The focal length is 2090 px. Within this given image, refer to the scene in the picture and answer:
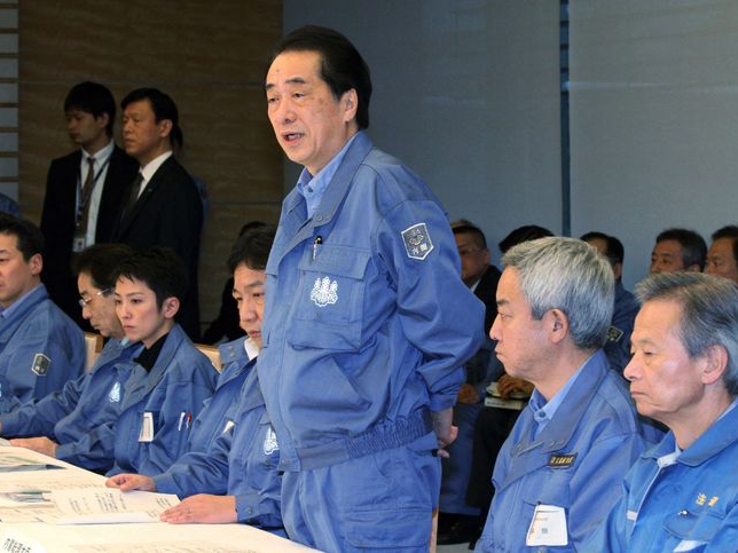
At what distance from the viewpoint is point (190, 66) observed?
12.9m

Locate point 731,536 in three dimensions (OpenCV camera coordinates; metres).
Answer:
(0.54, 0.39, 3.10)

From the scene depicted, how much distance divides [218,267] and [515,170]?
337 cm

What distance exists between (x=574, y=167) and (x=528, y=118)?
50 centimetres

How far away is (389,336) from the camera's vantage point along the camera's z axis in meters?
3.88

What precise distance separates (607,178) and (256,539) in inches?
216

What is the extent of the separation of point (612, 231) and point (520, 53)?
123 cm

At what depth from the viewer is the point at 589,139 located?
921cm

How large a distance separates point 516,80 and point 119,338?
3.71 metres

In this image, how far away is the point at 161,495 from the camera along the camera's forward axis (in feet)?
15.0

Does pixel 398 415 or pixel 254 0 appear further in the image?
pixel 254 0

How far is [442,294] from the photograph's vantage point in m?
3.84

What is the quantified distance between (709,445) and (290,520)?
0.93 meters

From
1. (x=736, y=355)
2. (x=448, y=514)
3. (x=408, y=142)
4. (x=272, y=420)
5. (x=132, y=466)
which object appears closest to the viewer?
(x=736, y=355)

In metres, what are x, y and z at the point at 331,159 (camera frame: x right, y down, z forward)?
(-0.07, -0.22, 4.02)

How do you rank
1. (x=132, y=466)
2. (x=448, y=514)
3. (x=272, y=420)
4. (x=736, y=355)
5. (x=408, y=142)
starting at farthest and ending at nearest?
(x=408, y=142) > (x=448, y=514) > (x=132, y=466) > (x=272, y=420) > (x=736, y=355)

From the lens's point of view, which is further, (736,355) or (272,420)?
(272,420)

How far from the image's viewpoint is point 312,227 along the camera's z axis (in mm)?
3913

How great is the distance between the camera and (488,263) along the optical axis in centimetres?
923

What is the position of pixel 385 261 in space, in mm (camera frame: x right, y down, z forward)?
(31, -27, 3835)

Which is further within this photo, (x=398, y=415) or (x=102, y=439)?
(x=102, y=439)

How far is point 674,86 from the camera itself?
28.1ft

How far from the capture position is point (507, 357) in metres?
3.90
